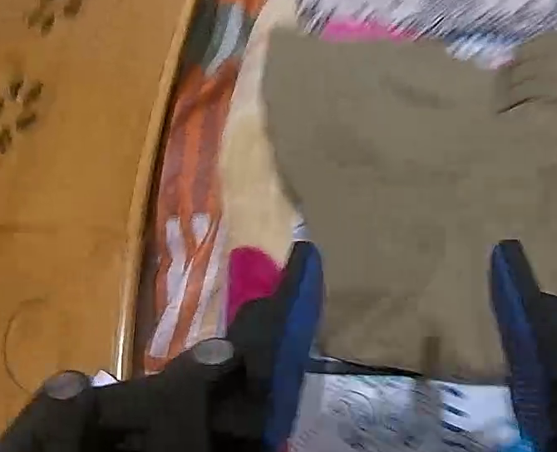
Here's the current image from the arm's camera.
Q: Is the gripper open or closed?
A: It is open.
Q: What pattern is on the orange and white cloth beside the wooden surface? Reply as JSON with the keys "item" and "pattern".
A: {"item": "orange and white cloth", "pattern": "striped"}
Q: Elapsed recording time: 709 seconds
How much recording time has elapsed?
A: 709 seconds
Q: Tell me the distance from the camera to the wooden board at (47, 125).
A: ~38.2 centimeters
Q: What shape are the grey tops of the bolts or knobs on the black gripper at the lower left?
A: They are round.
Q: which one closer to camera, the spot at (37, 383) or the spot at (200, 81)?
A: the spot at (37, 383)
